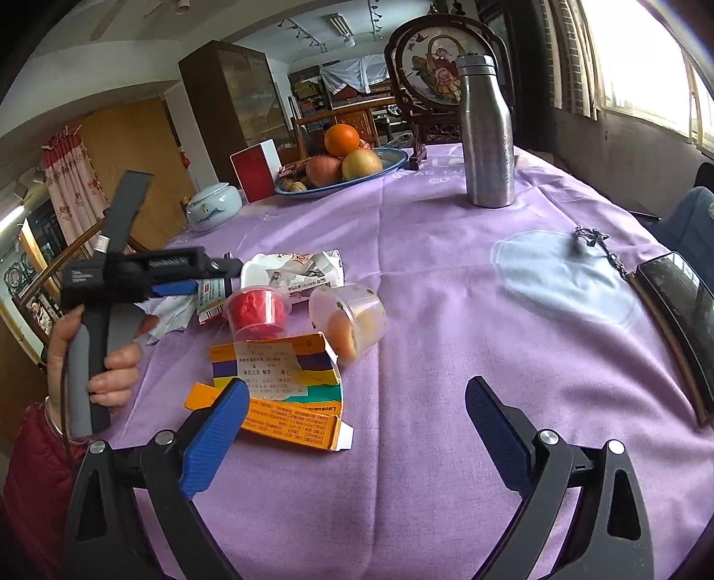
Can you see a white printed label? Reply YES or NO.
YES.
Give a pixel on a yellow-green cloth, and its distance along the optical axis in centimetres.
I can't tell, because I don't see any yellow-green cloth.
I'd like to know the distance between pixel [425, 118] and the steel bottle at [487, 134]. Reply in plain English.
About 28.3 cm apart.
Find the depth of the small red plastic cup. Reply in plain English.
The camera is 19.1 cm from the small red plastic cup.
